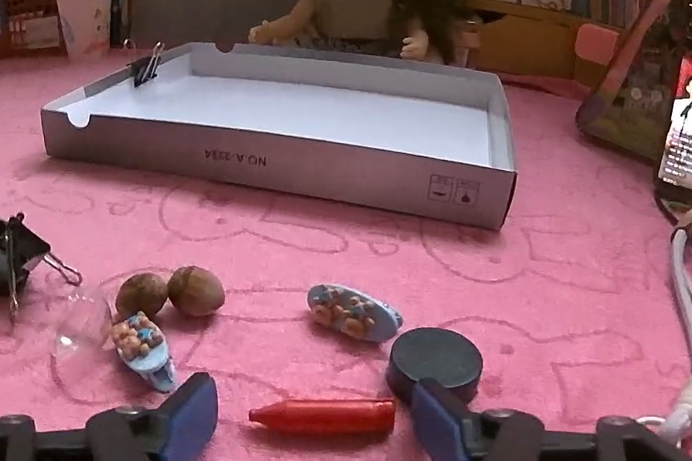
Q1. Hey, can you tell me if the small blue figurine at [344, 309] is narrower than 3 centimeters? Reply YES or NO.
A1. YES

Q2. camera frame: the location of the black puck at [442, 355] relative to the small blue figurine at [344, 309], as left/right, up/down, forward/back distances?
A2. right 3.3 centimeters; down 1.4 centimeters; back 2.4 centimeters

